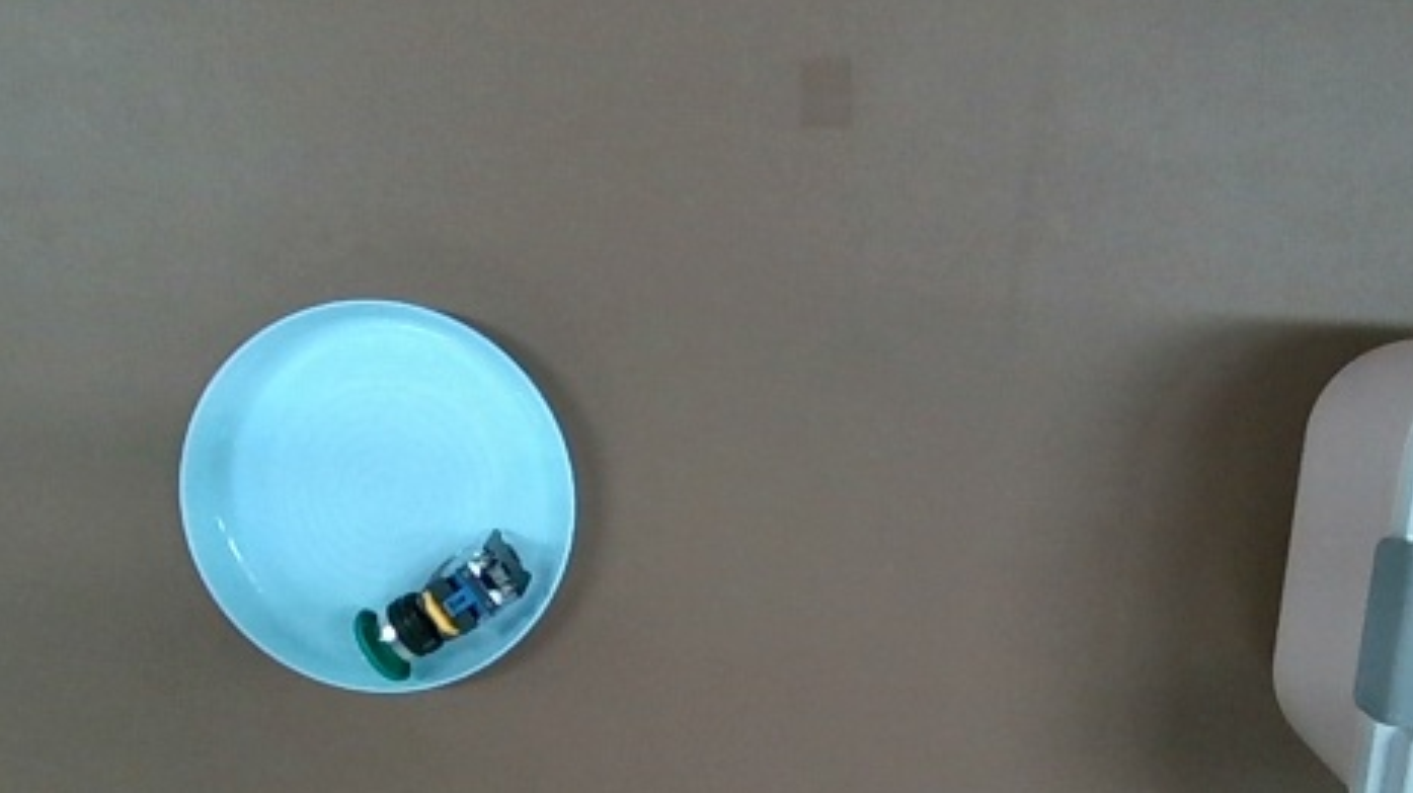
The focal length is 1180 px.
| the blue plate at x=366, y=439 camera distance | 56 cm |
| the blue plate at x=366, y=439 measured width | 19 cm |
